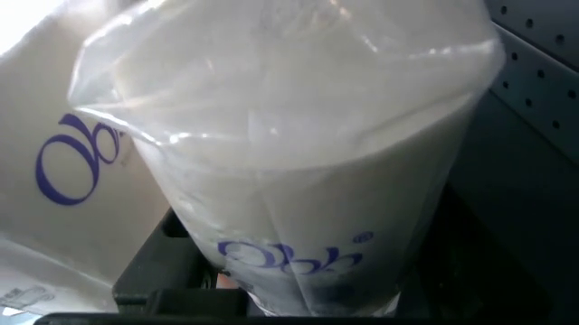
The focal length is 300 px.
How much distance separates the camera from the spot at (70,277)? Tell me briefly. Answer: That's 12.6 cm.
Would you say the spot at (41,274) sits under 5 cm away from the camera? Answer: No.
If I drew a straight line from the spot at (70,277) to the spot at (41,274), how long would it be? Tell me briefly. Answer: I'd say 1.1 cm.
